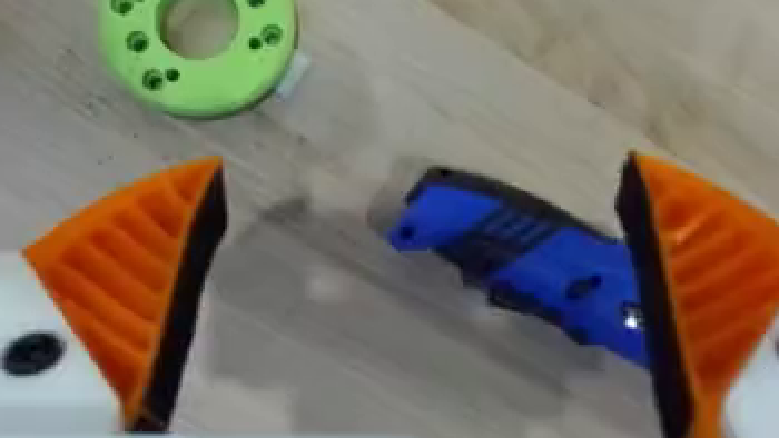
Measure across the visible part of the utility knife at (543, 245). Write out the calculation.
Actual span ≈ 5.1 cm
Opposite edges: (512, 309), (562, 209)
Span in the image = √((562 - 512)² + (309 - 209)²) = 112 px
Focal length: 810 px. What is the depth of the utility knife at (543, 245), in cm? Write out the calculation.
Depth = focal length × actual span / span in the image = 810 × 5.1 / 112 = 36.9 cm
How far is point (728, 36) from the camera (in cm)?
43.8
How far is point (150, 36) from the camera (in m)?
0.372
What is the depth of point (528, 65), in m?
0.419
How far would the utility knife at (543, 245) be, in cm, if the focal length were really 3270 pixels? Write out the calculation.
Depth = focal length × actual span / span in the image = 3270 × 5.1 / 112 = 148.9 cm
